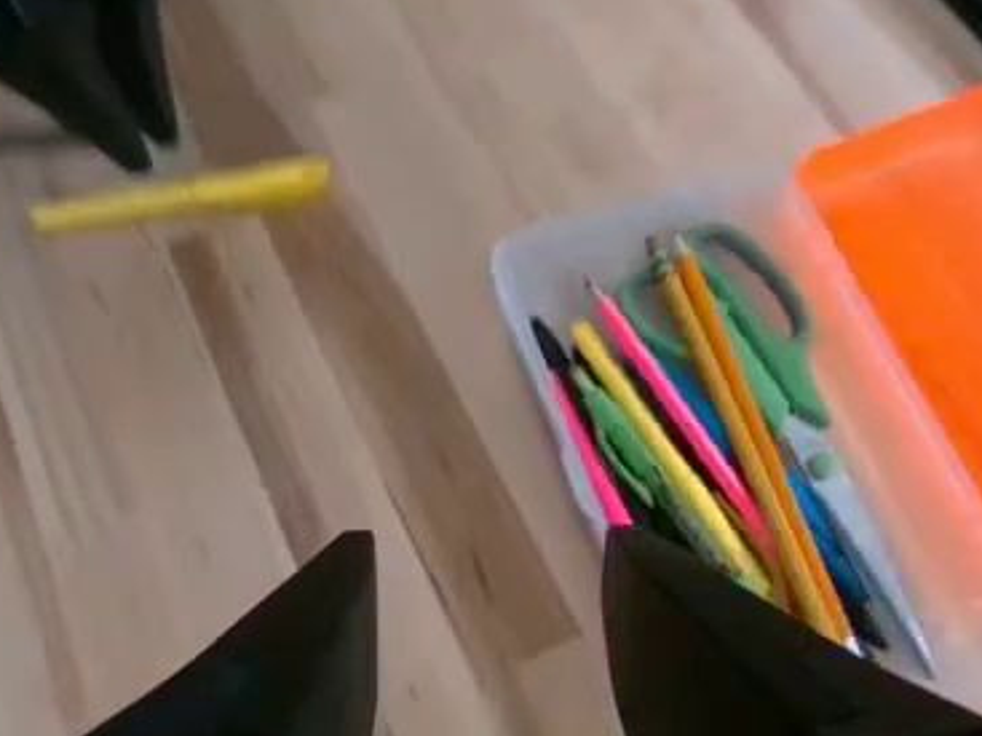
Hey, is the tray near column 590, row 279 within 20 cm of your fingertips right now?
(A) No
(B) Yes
A

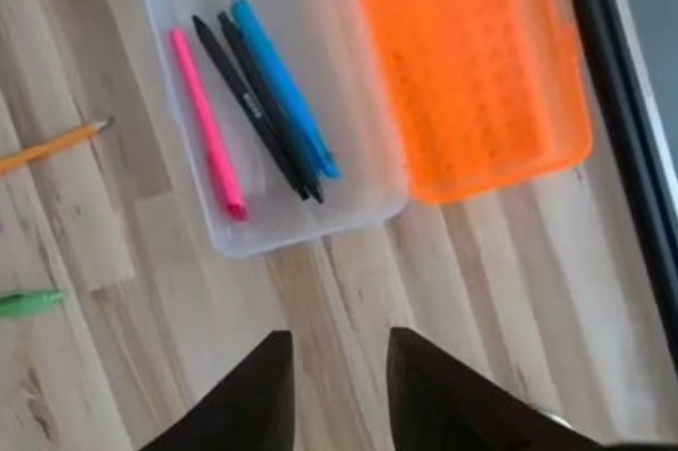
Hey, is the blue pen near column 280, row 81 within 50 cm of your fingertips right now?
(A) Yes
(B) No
A

